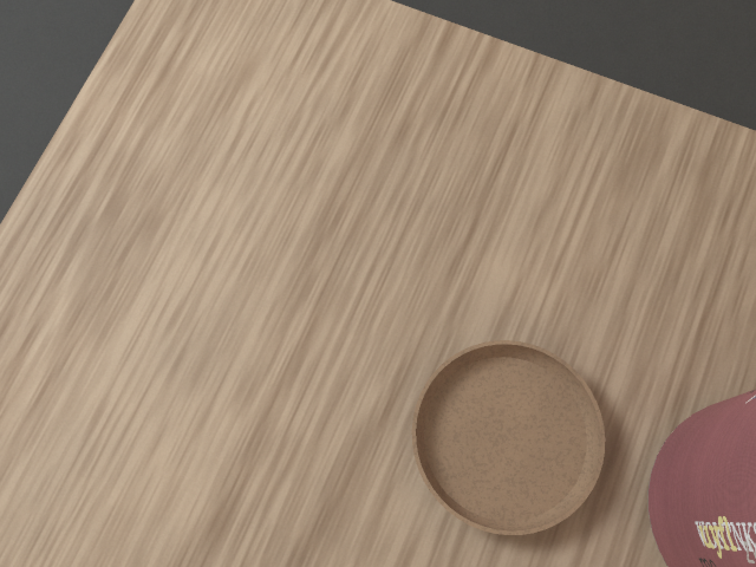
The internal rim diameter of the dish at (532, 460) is 62 millimetres.
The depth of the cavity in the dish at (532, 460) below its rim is 8 millimetres.
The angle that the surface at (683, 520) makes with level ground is 90 deg.
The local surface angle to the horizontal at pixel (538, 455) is 0 deg.
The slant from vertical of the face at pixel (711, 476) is 0 deg.
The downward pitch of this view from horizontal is 74 deg.
